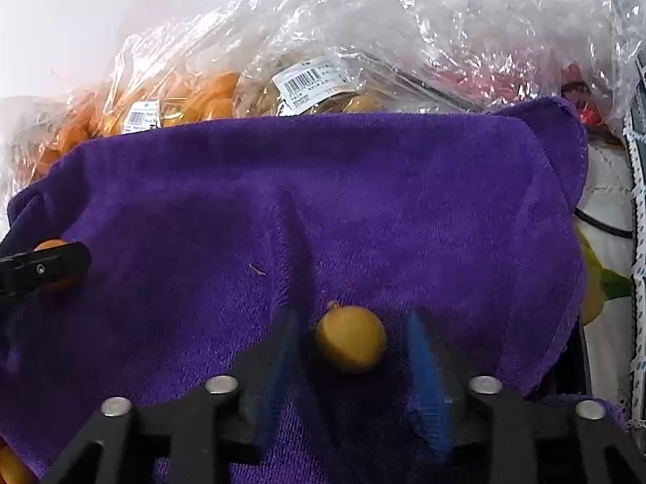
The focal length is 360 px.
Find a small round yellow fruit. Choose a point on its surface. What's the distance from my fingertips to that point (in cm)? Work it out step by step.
Where the fingertips would meet: pixel (355, 324), depth ~ 12.9 cm
Small round yellow fruit: pixel (351, 339), depth ~ 11.2 cm
Forward = object depth - fingertip depth = 11.2 - 12.9 = -1.7 cm
Right of the fingertips ~ -0.2 cm
Down from the fingertips ~ 0.0 cm
Straight-line distance = sqrt(forward**2 + right**2 + down**2) = sqrt((-1.7)**2 + (-0.2)**2 + 0.0**2) = 1.7 cm
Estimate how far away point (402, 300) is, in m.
0.14
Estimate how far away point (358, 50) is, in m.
0.21
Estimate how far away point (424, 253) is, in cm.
15.5
